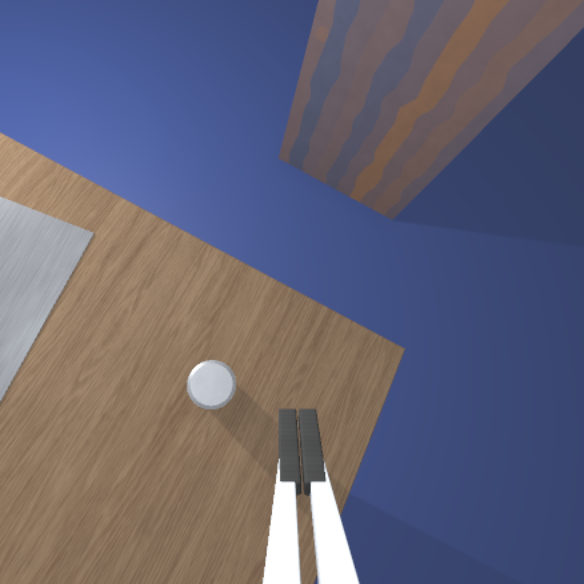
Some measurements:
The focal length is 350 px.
> What direction, left or right, puts the gripper in line with the can at [211, 384]?
Left.
> aligned with point [222, 280] within 5cm?
No.
> Which direction and how far sideways to align the fingertips with point [191, 520]? Measure in cm.
12.0cm to the left.
> Horizontal alignment with point [219, 558] requires moving which way, left or right?
Left.
